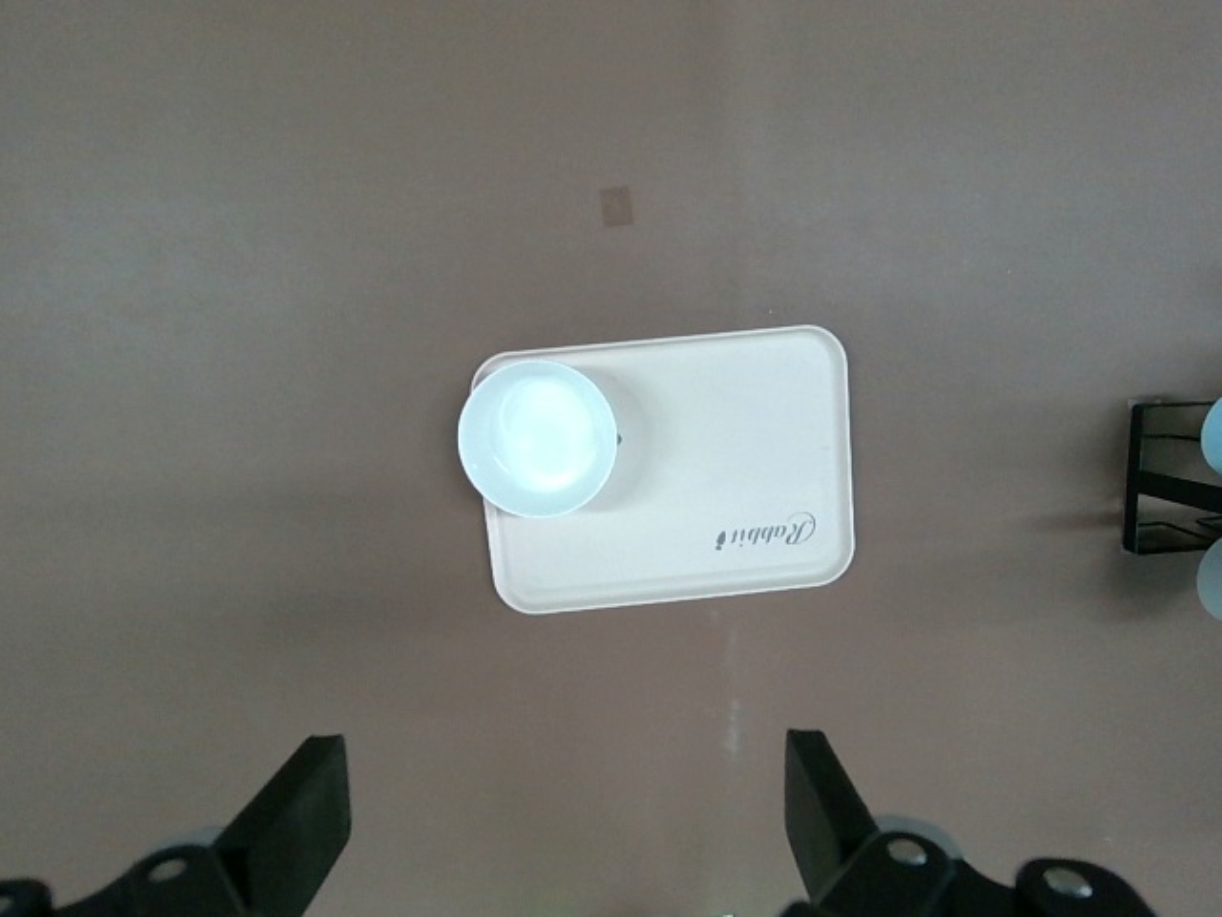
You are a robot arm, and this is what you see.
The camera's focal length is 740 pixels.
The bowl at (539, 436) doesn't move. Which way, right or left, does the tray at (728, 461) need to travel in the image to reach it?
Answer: Left.
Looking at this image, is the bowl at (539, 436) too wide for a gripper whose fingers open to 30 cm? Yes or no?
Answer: No.
